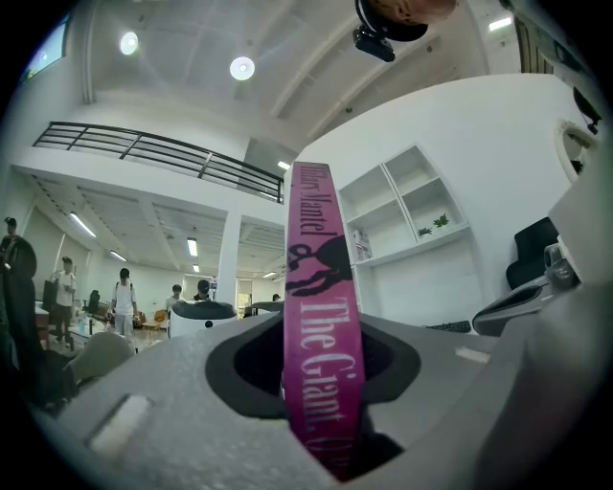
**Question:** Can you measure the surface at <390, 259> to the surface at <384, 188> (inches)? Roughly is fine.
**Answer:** 24 inches

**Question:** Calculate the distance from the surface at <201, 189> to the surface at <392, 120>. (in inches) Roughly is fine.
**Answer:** 102 inches

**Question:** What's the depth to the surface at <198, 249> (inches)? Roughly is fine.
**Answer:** 140 inches

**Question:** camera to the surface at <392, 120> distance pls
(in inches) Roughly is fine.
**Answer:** 43 inches

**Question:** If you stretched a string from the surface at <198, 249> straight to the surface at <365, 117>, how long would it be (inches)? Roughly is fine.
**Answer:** 187 inches

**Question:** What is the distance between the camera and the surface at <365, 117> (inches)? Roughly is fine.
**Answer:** 55 inches

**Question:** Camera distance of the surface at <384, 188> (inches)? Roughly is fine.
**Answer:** 43 inches

